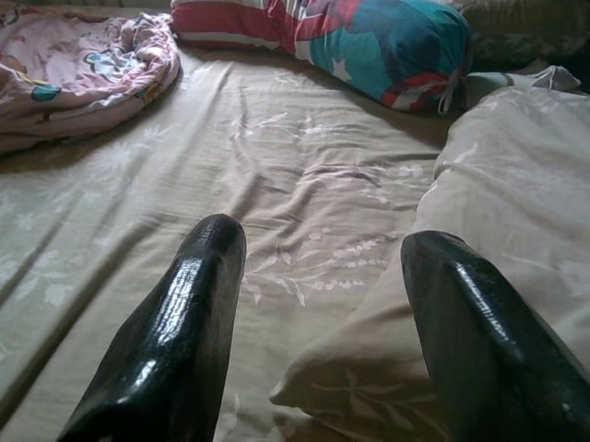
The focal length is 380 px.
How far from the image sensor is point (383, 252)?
0.492 meters

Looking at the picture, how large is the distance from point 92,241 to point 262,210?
0.233 metres

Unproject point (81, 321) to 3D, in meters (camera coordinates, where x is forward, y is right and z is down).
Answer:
(0.410, -0.245, 0.110)

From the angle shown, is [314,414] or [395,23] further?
[395,23]

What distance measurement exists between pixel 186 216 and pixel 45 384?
256 millimetres

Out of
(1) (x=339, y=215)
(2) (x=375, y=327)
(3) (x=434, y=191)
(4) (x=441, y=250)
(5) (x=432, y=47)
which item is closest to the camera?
(4) (x=441, y=250)

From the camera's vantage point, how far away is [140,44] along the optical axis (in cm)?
90.7

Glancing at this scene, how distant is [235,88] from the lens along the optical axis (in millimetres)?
822

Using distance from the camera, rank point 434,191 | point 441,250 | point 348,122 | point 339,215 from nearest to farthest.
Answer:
point 441,250
point 434,191
point 339,215
point 348,122

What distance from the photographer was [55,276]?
1.494 feet

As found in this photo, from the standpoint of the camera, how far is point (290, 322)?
1.354 ft

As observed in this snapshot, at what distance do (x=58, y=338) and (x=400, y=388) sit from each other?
352mm

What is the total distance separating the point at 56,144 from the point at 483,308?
2.604ft

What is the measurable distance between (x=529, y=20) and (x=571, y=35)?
94 mm

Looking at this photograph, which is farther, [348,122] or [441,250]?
[348,122]

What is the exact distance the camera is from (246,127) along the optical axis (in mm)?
714

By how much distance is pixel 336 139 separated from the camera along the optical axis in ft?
2.247

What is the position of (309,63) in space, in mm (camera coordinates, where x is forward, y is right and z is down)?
(888, 15, -378)

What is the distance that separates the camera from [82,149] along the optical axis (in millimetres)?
666

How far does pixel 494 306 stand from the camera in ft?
0.214

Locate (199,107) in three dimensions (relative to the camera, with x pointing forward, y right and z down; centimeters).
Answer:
(77.0, -21.3, -23.7)

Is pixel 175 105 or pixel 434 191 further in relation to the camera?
pixel 175 105

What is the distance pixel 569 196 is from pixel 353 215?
0.839 feet
